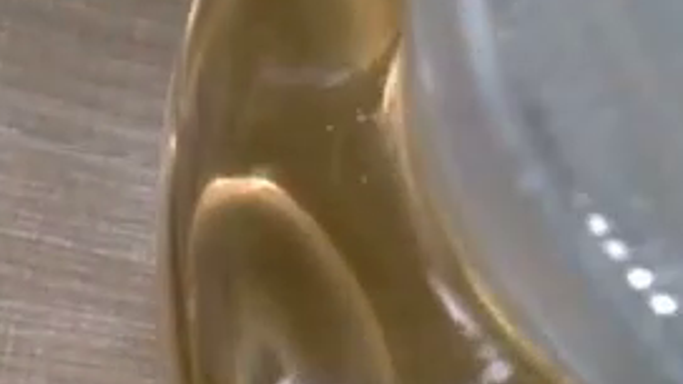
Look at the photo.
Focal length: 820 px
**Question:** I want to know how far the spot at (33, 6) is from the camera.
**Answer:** 8.0 in

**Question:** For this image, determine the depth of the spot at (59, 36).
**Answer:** 8.0 in

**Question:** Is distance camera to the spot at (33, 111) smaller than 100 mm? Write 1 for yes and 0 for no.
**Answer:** 0

